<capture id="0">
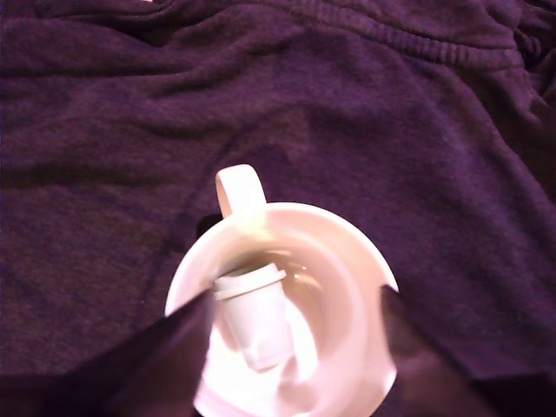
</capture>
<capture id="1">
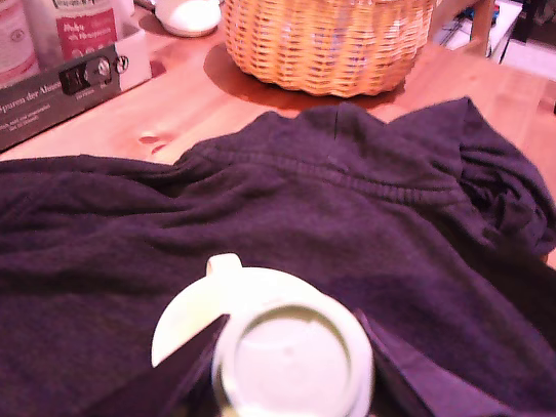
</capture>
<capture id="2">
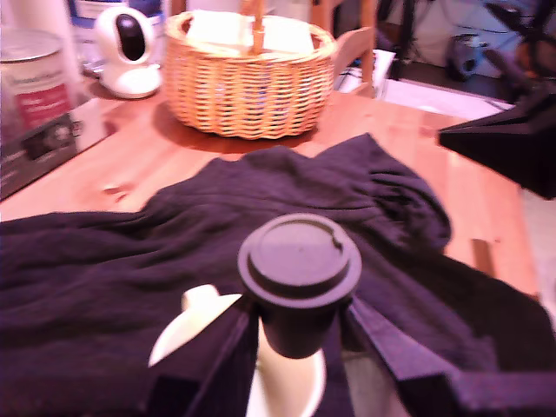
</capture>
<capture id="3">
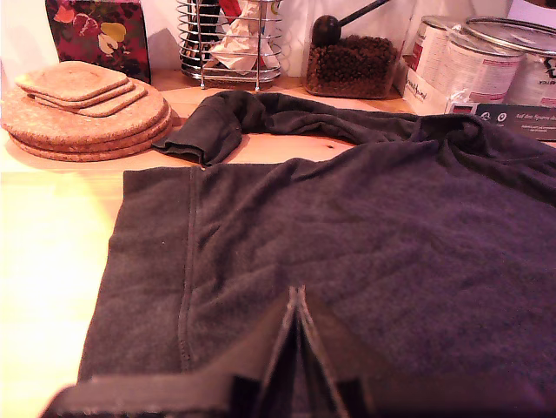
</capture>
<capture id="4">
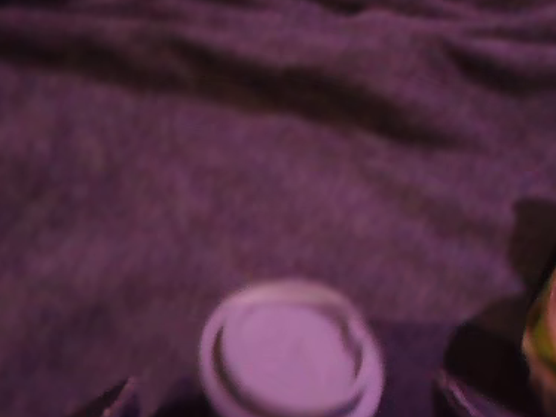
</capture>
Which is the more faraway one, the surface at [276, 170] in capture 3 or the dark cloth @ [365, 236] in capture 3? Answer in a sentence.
The surface at [276, 170] in capture 3 lies farther out.
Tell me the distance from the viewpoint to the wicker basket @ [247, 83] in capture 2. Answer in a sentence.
It's 45.9 centimetres away.
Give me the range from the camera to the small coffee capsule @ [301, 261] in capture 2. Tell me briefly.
Close to 10.9 centimetres.
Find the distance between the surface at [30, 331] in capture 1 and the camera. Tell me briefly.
Roughly 27.0 centimetres.
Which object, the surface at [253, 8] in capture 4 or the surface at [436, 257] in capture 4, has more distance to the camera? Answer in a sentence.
The surface at [253, 8] in capture 4 lies farther out.
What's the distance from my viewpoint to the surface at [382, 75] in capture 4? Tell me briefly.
Roughly 23.7 centimetres from the viewpoint.
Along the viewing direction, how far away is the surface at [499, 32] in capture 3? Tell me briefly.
Close to 52.5 centimetres.
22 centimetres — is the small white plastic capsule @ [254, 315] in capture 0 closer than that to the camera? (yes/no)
Yes.
